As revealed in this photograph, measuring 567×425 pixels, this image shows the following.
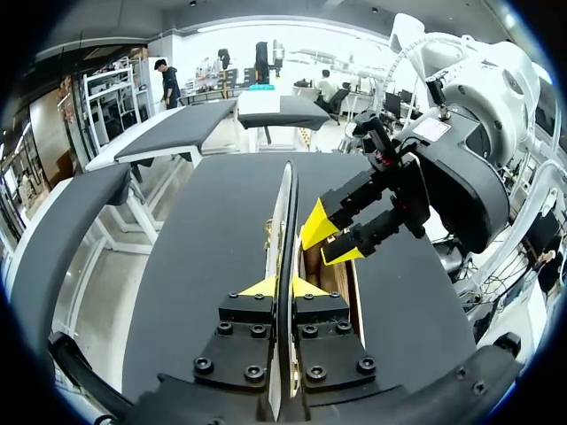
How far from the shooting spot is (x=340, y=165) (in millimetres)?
672

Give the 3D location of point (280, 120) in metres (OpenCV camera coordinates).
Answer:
(-0.022, -0.684, 1.314)

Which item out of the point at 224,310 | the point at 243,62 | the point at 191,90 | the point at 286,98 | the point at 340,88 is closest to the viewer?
the point at 224,310

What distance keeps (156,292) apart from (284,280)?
0.341 m

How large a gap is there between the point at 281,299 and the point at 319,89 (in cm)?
506.8

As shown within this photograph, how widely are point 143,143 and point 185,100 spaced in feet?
14.535

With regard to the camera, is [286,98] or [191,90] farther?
[191,90]

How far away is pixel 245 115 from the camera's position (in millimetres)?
1280

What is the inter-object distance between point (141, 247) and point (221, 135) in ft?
8.380

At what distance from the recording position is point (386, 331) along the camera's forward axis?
243 mm

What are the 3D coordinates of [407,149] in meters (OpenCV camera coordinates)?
(0.096, -0.047, 0.115)

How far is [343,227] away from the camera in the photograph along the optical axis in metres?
0.166

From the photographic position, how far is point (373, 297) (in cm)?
29.8

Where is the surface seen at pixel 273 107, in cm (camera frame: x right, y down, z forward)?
(-7.8, -81.2, 131.9)

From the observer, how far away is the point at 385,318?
0.262m

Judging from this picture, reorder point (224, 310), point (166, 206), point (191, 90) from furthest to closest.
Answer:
point (191, 90)
point (166, 206)
point (224, 310)

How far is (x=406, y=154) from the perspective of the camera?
0.380ft

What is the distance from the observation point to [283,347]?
0.076 m

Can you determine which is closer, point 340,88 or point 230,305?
point 230,305

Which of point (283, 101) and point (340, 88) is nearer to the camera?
point (283, 101)

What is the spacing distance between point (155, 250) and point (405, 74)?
5.926 m

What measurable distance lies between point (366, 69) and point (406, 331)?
1.973 meters

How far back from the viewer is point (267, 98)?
1281mm
